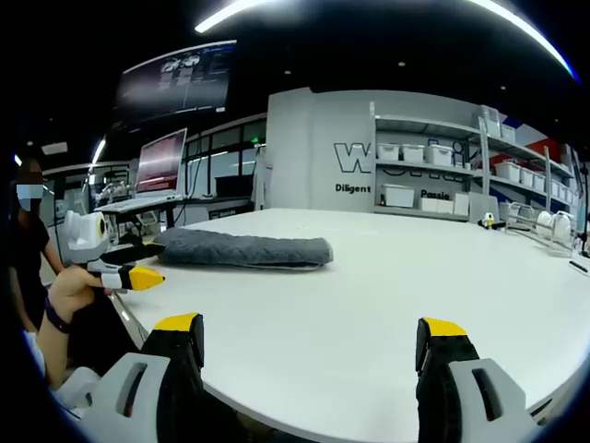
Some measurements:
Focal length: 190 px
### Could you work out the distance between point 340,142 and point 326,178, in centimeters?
61 centimeters

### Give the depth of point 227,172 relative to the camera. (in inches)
154 inches

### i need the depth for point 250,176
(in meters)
2.82 meters

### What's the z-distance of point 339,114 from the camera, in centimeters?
263 centimeters

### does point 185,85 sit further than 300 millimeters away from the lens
Yes

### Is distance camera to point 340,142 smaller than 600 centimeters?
Yes

